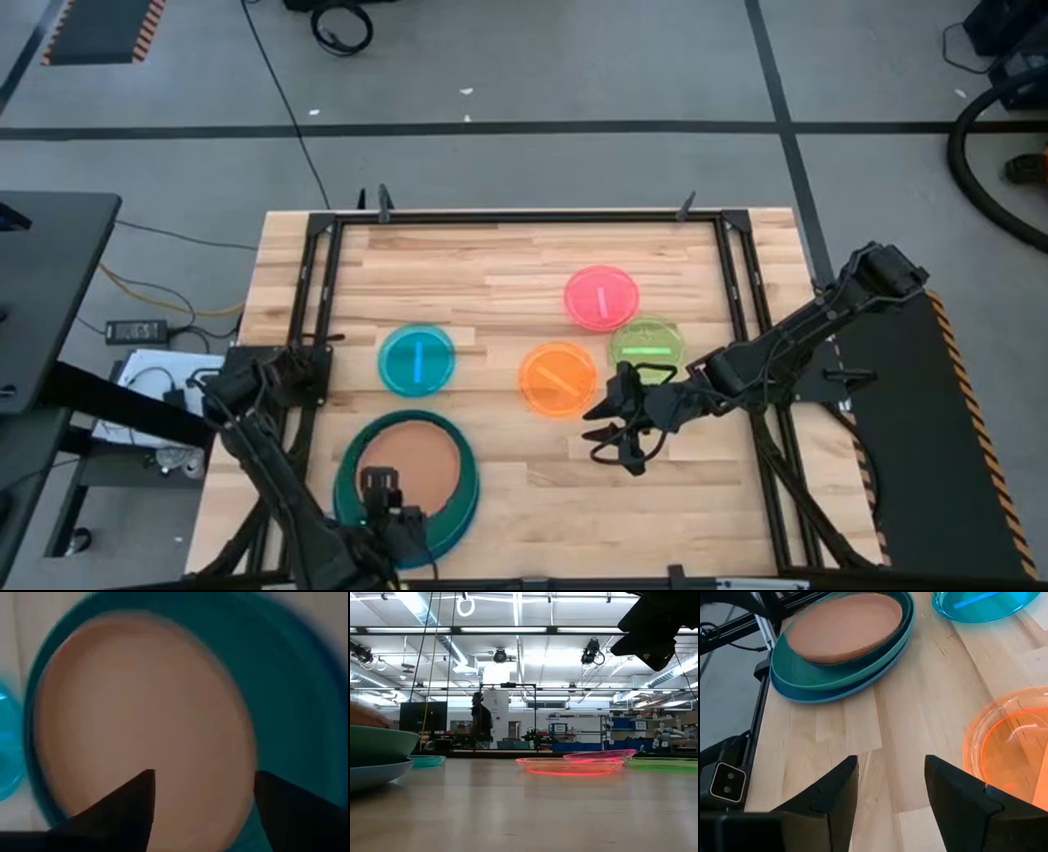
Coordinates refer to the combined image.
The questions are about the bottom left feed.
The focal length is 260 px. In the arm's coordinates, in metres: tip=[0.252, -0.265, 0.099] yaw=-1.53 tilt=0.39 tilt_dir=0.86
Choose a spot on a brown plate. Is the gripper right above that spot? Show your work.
Brown plate: pixel (143, 712)
Where the gripper would land: (232, 756)
Offset right in the image ≈ -0.073 m
Offset up in the image ≈ 0.032 m
Image right, in the arm's axes = (cos(yaw), sin(yaw)) = (cos(-1.53), sin(-1.53)) = (0.041, -0.999)
Image up, in the arm's axes = (-sin(yaw), cos(yaw)) = (0.999, 0.041)
Move = offset right × image right + offset up × image up = -0.073 × (0.041, -0.999) + 0.032 × (0.999, 0.041) = (0.029, 0.074) m
New position = tip + move = (0.252, -0.265) + (0.029, 0.074) = (0.281, -0.191) m
Length of the move = √(0.029² + 0.074²) = 0.079 m
Lined up (within 0.02 m)? 0.079 ≥ 0.02, so no
